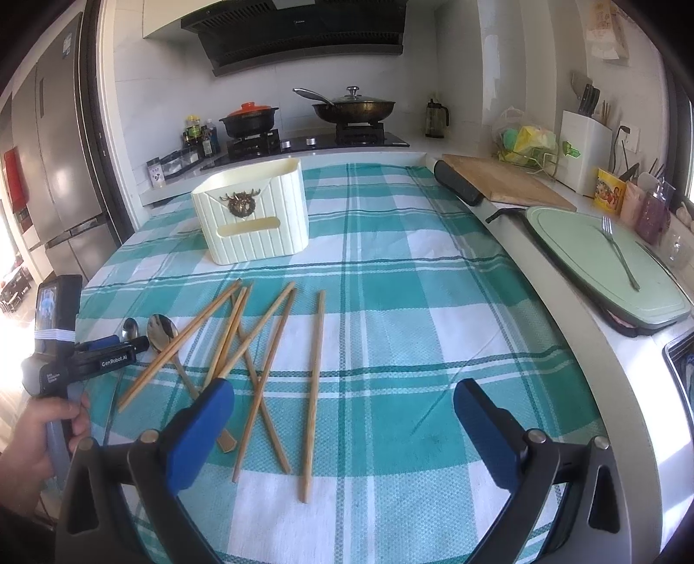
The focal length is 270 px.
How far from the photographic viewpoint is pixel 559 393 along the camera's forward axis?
18.5 cm

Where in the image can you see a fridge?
(57, 174)

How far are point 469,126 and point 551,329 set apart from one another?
2.907ft

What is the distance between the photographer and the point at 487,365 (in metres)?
0.226

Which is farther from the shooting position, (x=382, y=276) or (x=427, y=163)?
(x=427, y=163)

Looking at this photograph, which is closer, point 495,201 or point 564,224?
point 564,224

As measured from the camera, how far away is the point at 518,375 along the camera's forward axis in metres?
0.212

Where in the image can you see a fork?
[620, 256]

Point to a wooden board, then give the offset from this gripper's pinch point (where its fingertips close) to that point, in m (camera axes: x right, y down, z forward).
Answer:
(512, 185), offset (0.330, -0.262, 0.279)

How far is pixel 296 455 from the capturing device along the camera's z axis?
181 mm

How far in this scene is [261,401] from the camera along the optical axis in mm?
213

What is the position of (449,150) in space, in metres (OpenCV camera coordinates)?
(0.362, -0.510, 0.751)

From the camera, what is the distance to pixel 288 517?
140 mm

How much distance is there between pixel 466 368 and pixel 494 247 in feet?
0.787

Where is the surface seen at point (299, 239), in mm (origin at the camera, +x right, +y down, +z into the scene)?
(-64, -90, 385)

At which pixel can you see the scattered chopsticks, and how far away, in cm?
(270, 355), 24.8 cm

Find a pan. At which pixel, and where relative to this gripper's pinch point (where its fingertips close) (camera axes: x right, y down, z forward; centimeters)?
(354,109), offset (3.8, -69.8, 62.1)

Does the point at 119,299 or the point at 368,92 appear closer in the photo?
the point at 119,299

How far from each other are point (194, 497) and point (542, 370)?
34.0 centimetres

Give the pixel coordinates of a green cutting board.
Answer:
(577,256)

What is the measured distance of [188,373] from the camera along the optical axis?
0.241 meters

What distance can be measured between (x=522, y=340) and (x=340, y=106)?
88.9 centimetres

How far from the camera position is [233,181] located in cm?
40.9
